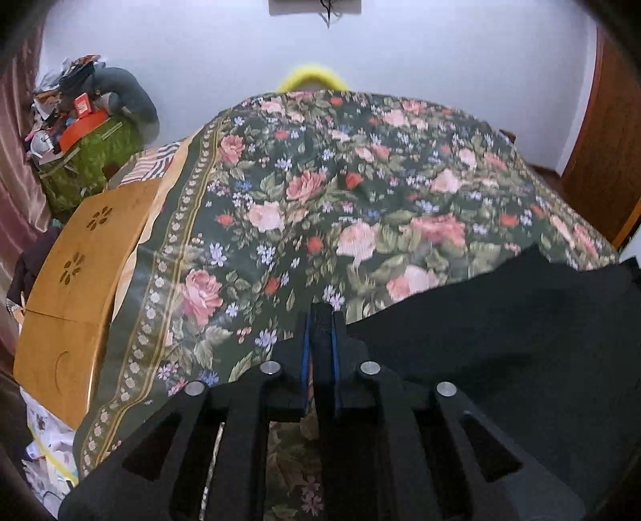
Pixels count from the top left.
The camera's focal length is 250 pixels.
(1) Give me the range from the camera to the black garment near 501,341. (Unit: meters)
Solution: The depth is 0.103 meters.
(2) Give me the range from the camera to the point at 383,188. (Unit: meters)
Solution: The depth is 0.311 meters.
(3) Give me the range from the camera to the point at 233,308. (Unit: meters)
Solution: The depth is 0.252 meters.
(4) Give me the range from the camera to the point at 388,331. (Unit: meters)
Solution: The depth is 0.132 meters.
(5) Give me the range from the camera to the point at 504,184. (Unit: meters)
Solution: The depth is 0.244 meters.
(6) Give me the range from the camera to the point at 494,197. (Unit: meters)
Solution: The depth is 0.217 meters.
